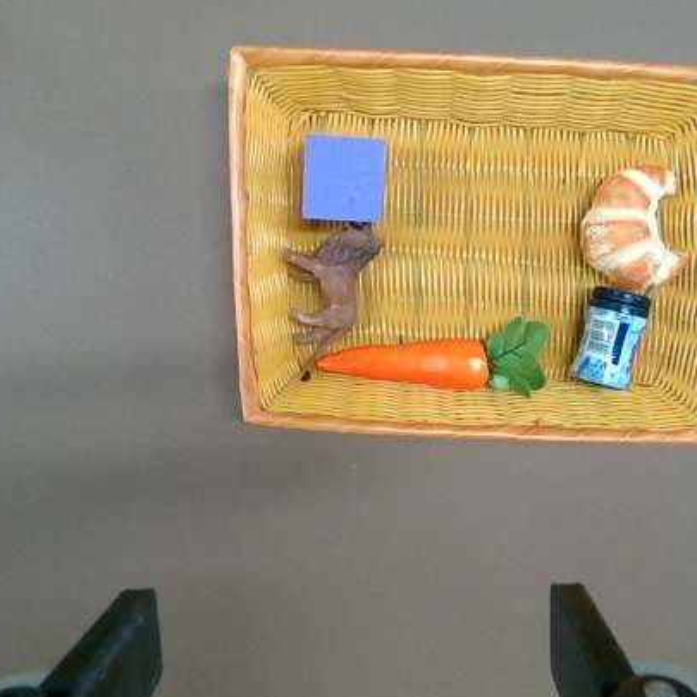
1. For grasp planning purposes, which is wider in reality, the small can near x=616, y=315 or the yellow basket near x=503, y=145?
The yellow basket.
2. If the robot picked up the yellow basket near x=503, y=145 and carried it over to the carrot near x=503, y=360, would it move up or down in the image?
Down.
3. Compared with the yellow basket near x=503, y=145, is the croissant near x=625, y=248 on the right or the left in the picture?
Right.
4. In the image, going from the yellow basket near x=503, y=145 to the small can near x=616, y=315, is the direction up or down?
Down.
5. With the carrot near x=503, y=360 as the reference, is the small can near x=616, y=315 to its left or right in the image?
Right.
